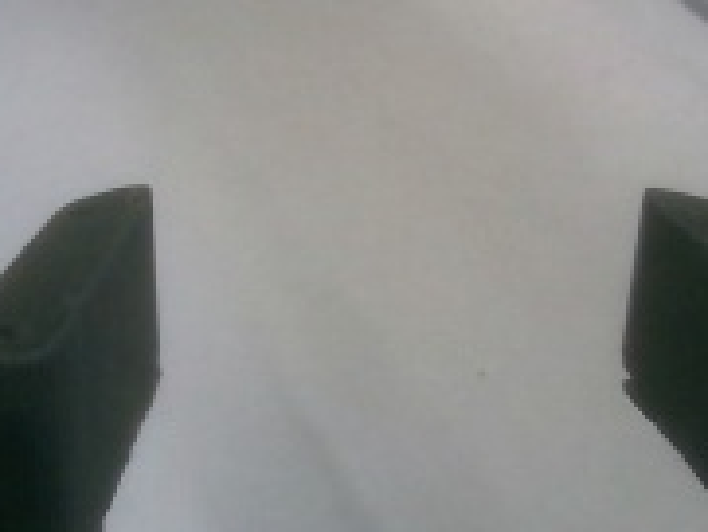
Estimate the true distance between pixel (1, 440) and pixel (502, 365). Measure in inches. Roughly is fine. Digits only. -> 5
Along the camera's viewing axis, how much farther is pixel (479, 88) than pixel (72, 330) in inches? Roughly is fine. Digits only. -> 6
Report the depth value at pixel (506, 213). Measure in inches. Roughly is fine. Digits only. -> 8
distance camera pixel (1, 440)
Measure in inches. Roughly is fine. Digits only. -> 3
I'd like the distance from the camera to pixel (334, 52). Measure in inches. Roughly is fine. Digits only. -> 9
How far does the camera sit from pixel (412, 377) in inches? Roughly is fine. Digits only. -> 7
